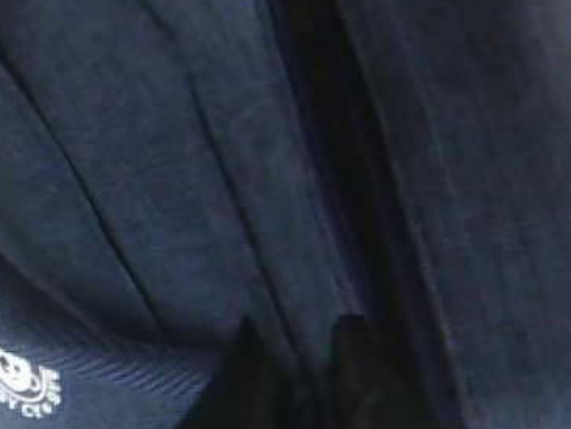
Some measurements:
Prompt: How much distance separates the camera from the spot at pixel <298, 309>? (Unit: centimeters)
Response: 10.5 cm.

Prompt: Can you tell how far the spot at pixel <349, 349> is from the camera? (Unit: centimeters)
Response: 10.3 cm.

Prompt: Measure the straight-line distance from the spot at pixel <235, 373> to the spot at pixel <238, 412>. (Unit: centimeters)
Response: 0.9 cm.

